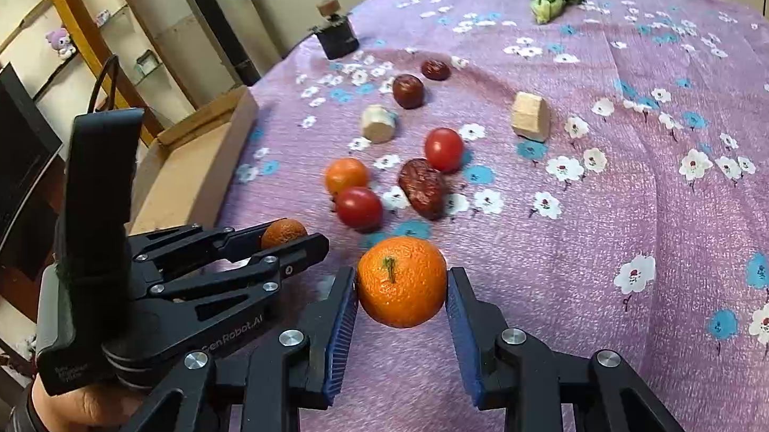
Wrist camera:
toward the purple flowered cloth at (x=653, y=234), the camera-relative depth direction for the wrinkled red date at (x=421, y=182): closer
Sliding the orange at (x=401, y=280) over to the wrinkled red date would move it in the image in this vertical direction: up.
In this photo, the way the orange at (x=401, y=280) must go, left or right, to reach the purple flowered cloth at (x=653, y=234) is right.
